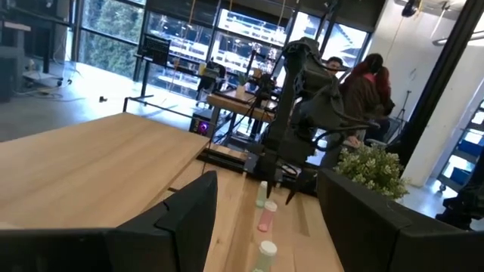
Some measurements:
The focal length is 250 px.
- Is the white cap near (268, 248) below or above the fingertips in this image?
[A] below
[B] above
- [A]
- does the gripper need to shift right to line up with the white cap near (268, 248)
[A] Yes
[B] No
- [A]
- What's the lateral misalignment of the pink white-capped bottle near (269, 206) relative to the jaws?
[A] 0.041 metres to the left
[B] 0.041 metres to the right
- [B]
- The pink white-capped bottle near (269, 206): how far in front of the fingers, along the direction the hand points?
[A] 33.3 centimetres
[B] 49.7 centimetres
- [A]
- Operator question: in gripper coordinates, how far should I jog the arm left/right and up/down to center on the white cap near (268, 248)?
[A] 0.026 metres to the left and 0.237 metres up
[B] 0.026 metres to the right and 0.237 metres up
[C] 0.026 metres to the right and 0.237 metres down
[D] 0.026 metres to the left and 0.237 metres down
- [C]
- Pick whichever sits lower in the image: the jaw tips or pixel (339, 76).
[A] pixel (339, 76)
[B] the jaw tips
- [B]
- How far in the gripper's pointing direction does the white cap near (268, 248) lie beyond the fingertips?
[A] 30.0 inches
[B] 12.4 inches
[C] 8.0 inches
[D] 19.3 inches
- [C]
